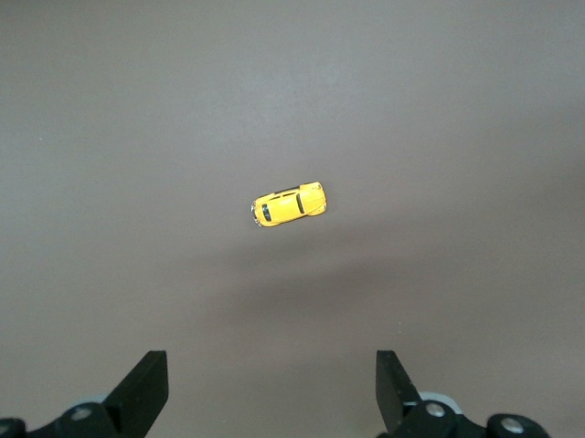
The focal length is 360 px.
What is the depth separation between the spot at 17,125 and the spot at 436,379, the farther of the two? A rough figure will do.
3 inches
